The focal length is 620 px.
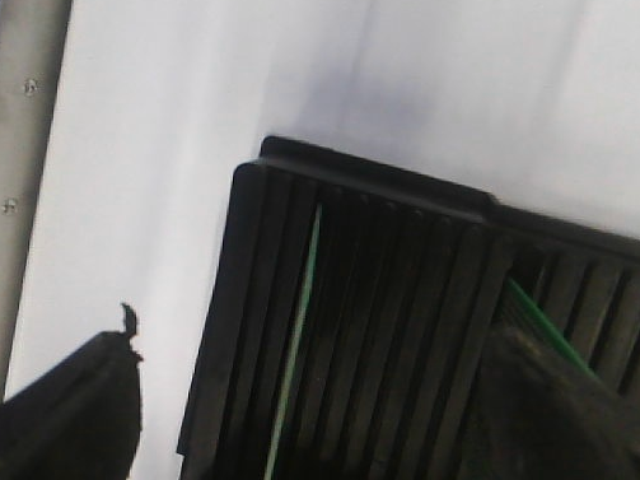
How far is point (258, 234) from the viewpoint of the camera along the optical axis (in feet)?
0.735

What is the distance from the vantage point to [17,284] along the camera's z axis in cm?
31.1

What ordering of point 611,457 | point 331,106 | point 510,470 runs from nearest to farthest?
point 611,457 → point 510,470 → point 331,106

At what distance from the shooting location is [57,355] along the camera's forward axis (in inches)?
12.00

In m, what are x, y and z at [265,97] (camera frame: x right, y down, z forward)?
(-0.023, -0.059, 0.256)

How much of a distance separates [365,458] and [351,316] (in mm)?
51

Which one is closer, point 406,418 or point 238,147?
point 406,418

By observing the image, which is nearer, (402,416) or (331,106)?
(402,416)

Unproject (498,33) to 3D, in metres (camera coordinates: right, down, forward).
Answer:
(0.063, -0.073, 0.222)

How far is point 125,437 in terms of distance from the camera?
0.105 metres

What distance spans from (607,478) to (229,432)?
0.625ft

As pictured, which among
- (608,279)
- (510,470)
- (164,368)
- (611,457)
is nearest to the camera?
(611,457)

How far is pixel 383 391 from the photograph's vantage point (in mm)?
219

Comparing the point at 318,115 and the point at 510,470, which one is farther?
the point at 318,115

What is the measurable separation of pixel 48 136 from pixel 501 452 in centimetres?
27.1

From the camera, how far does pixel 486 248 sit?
0.197 metres

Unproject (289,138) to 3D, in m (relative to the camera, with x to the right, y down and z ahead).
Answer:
(-0.012, -0.042, 0.253)

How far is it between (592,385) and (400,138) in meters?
0.161

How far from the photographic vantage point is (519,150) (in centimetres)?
22.3

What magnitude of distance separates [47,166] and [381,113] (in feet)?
0.547

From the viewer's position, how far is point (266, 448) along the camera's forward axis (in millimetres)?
239

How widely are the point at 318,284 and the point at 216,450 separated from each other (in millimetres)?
84

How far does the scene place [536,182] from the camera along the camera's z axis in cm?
22.2
